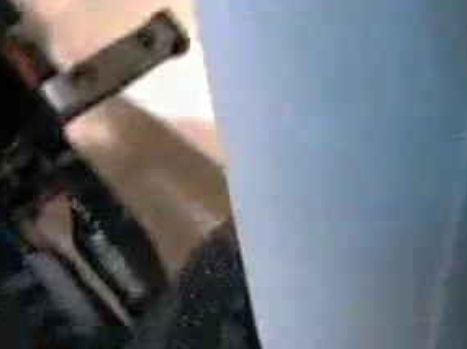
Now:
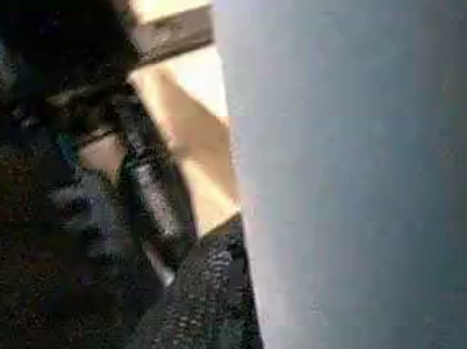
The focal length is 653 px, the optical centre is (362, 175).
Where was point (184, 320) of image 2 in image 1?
on the gripper
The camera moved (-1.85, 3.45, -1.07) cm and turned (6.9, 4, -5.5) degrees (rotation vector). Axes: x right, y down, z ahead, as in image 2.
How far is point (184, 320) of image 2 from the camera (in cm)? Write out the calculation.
In image 1: it moves with the camera, so can't triangulate
Depth ≈ 7.8 cm
